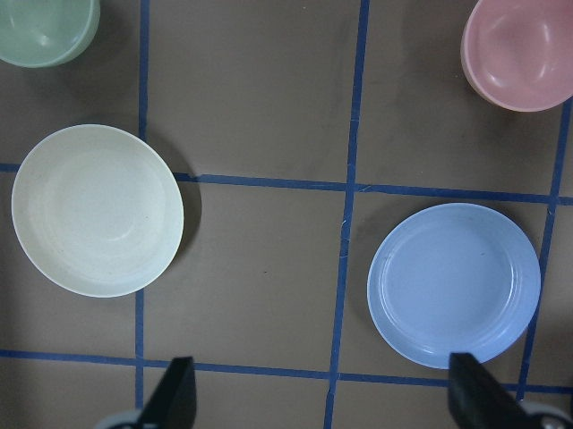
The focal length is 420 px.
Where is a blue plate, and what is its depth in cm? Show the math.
Location: (454, 277)
Edge pixels: (368, 299), (539, 270)
Size in pixels = √((539 - 368)² + (299 - 270)²) = 173 px
Actual size ≈ 20.0 cm
Depth = focal length × actual size / size in pixels = 420 × 20.0 / 173 = 48.6 cm
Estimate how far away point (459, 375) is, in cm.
13.6
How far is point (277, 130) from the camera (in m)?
0.484
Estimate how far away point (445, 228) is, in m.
0.494
